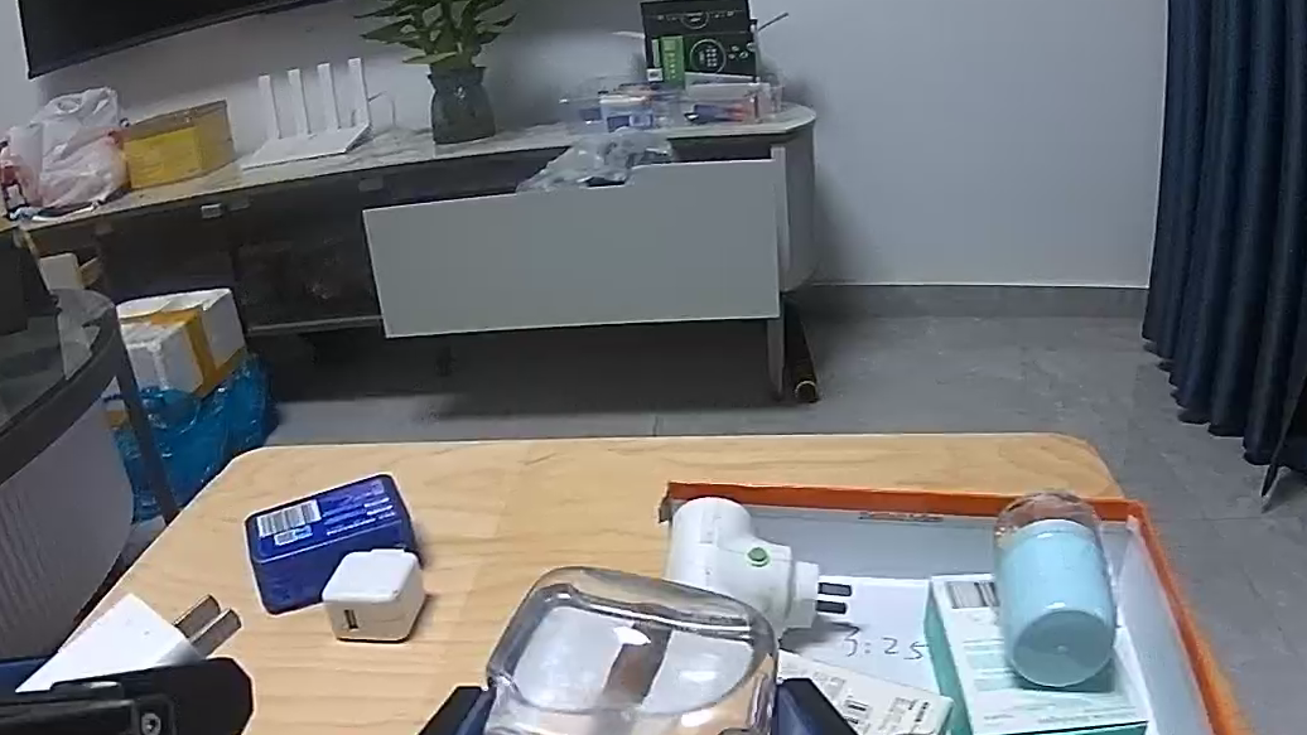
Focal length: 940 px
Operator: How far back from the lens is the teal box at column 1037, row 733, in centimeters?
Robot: 30.6 centimeters
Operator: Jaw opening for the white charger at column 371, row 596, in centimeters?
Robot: 5.0 centimeters
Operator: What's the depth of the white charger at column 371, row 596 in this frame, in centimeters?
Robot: 42.9 centimeters
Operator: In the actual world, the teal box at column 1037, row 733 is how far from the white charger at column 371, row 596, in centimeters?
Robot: 29.6 centimeters
